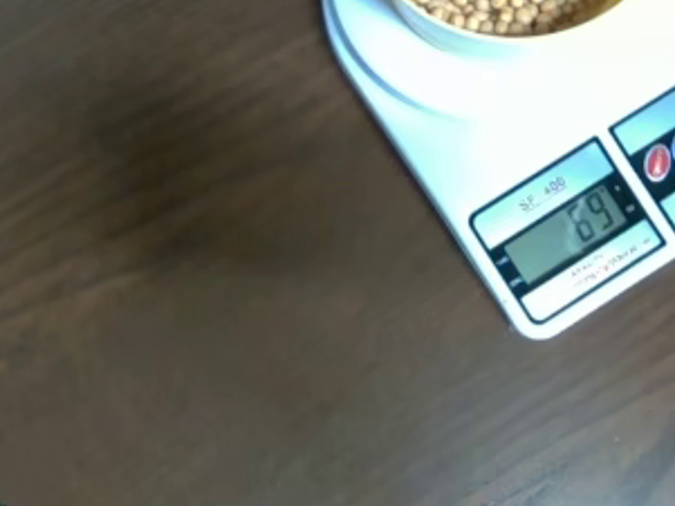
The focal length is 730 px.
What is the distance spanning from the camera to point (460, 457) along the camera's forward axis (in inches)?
12.18

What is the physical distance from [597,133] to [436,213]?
0.078 metres

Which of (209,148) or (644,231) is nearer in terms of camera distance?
(644,231)

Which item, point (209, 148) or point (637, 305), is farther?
point (209, 148)

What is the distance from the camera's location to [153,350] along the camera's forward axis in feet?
1.079

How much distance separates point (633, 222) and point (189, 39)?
22.4 cm

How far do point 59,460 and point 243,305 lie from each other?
106 mm

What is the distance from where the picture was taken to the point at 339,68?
35.0cm

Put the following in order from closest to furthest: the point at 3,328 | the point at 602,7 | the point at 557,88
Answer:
the point at 602,7 < the point at 557,88 < the point at 3,328

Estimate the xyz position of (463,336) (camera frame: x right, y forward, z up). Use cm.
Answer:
(5.6, 32.0, -3.7)

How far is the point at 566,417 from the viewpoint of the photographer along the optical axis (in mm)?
309

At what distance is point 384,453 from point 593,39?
202 mm

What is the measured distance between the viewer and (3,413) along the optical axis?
32.8 cm

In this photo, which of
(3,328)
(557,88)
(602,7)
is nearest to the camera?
(602,7)

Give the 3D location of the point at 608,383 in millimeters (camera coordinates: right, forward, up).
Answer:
(118, 311, -57)

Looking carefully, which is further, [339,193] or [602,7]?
[339,193]

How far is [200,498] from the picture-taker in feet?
1.030

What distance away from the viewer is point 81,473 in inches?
12.59

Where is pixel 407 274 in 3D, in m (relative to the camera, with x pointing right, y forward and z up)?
(0.031, 0.328, -0.010)

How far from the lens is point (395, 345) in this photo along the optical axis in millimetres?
321

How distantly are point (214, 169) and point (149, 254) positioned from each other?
5.0 cm

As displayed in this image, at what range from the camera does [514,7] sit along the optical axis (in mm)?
296

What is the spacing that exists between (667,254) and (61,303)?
0.885 ft
